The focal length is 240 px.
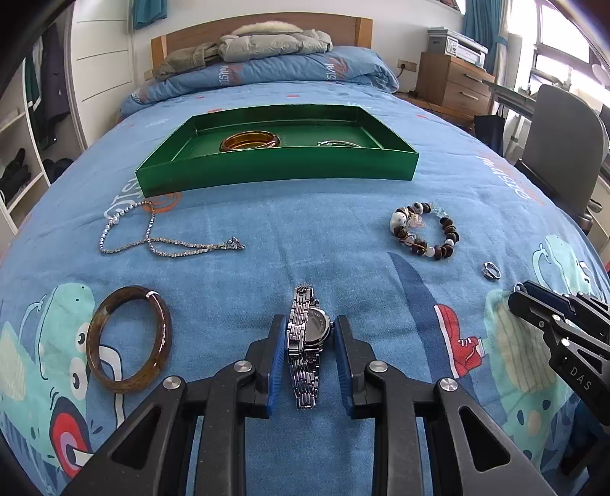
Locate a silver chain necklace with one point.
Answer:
(149, 240)

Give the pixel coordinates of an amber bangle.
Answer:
[250, 140]

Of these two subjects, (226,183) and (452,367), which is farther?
(226,183)

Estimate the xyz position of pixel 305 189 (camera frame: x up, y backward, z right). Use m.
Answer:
(0.065, -0.209, -0.004)

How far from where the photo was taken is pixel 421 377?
0.352ft

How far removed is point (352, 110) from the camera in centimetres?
35.8

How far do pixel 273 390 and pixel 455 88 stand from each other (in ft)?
6.29

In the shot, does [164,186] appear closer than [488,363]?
No

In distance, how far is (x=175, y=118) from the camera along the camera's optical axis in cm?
46.8

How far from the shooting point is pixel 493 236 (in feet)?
0.60

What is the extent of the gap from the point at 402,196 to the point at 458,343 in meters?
0.14

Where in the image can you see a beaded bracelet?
(423, 231)

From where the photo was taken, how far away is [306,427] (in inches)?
3.66

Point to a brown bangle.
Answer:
(128, 340)

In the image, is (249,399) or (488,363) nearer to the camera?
(249,399)

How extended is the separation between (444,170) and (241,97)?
2.149 ft

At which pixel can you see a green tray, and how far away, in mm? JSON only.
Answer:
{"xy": [275, 174], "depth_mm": 215}

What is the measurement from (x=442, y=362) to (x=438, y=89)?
73.98 inches

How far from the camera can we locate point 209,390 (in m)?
0.07

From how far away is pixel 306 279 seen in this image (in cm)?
14.5

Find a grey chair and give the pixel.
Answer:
[561, 141]

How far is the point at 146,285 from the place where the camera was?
0.457 feet

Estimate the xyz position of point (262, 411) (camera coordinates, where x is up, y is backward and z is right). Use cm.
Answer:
(-4.9, -6.3, -1.5)
